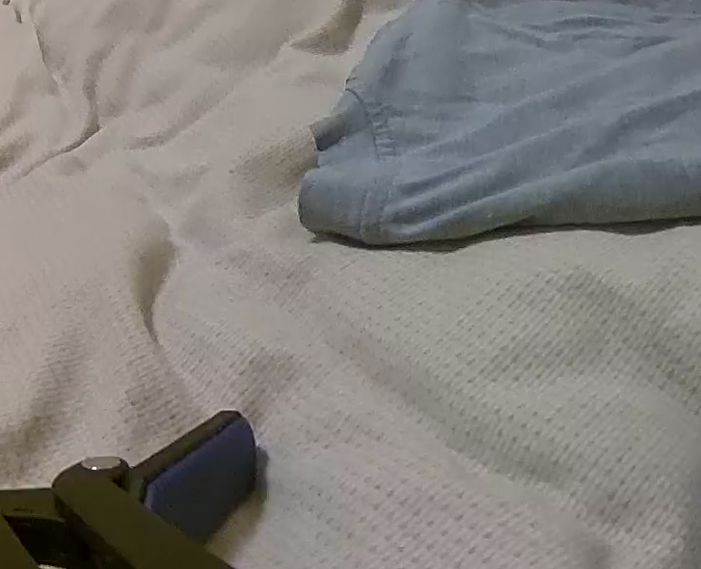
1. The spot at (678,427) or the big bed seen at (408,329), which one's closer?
The spot at (678,427)
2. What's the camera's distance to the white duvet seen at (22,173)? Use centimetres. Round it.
29 cm
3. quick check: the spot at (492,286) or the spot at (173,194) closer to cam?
The spot at (492,286)
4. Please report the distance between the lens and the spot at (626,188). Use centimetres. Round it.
19 cm
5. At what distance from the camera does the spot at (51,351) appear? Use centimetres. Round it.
17 cm
